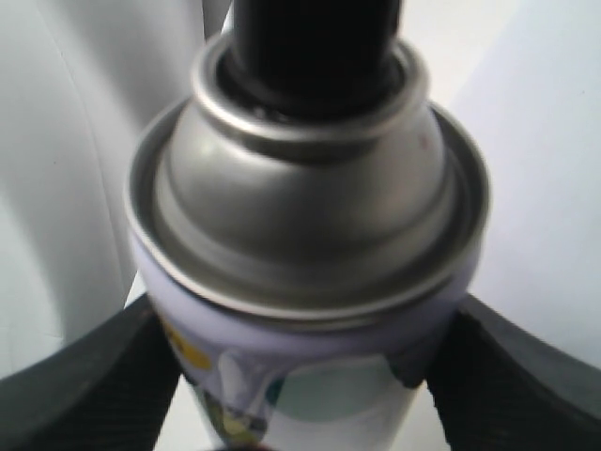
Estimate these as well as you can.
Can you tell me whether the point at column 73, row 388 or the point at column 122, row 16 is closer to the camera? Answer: the point at column 73, row 388
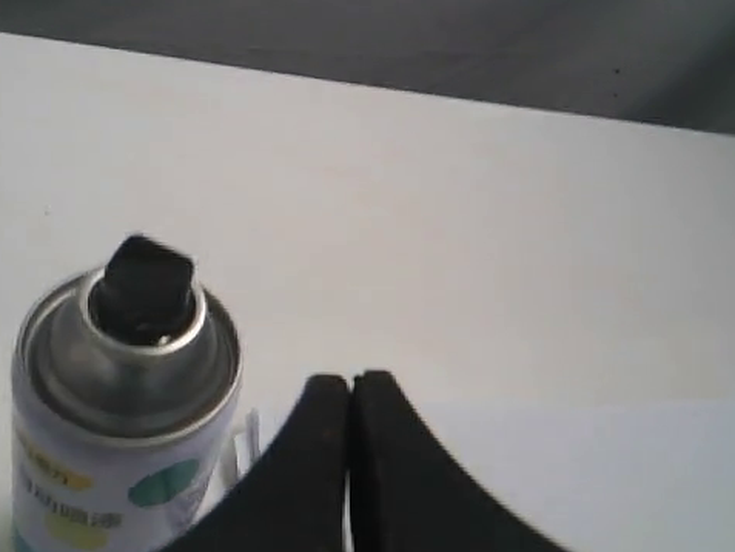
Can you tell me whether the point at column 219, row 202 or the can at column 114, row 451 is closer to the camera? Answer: the can at column 114, row 451
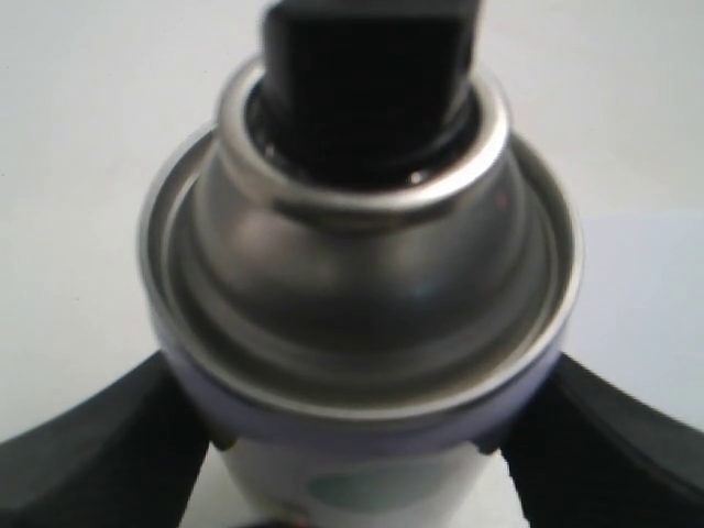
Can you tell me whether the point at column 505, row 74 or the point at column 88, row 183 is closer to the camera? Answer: the point at column 88, row 183
